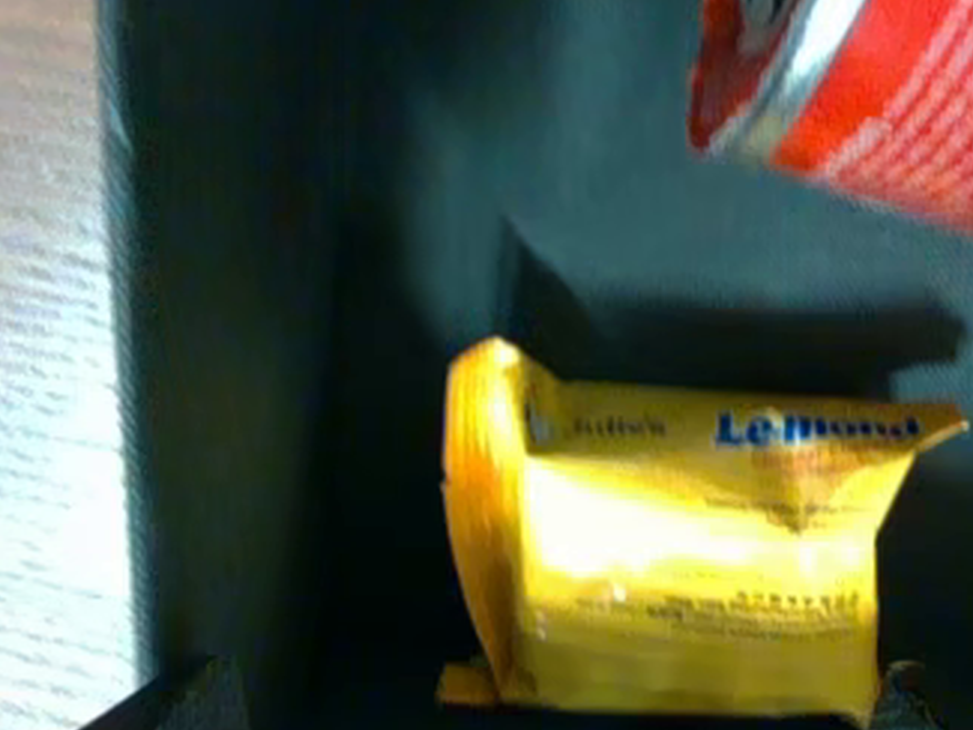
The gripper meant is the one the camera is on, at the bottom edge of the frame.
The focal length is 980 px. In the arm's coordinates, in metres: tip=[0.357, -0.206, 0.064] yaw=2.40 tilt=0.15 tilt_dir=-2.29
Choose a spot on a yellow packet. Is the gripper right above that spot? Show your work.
Yellow packet: at (666, 513)
Going straight down, the gripper lands at: (544, 509)
Error right in the image: about 0.017 m
Error up in the image: about 0.001 m
Image right, in the arm's axes = (cos(yaw), sin(yaw)) = (cos(2.40), sin(2.40)) = (-0.737, 0.675)
Image up, in the arm's axes = (-sin(yaw), cos(yaw)) = (-0.675, -0.737)
Move = error right * image right + error up * image up = 0.017 * (-0.737, 0.675) + 0.001 * (-0.675, -0.737) = (-0.013, 0.011) m
Target = tip + move = (0.357, -0.206) + (-0.013, 0.011) = (0.344, -0.195) m
Length of the move = sqrt((-0.013)^2 + 0.011^2) = 0.017 m
Lined up (within 0.02 m)? 0.017 < 0.02, so yes
